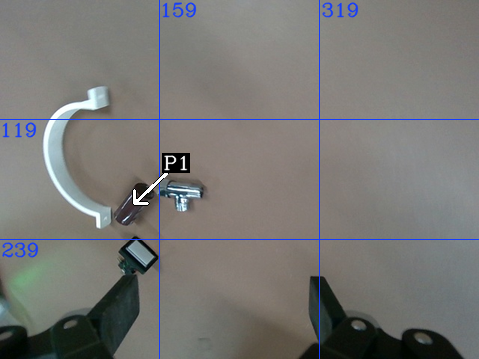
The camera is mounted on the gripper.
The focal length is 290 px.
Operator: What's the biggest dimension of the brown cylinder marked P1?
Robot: I'd guess 68 mm.
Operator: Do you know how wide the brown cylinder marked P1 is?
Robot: About 27 mm, judging by the image.
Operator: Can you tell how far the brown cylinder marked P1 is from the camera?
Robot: Looks like 392 mm.
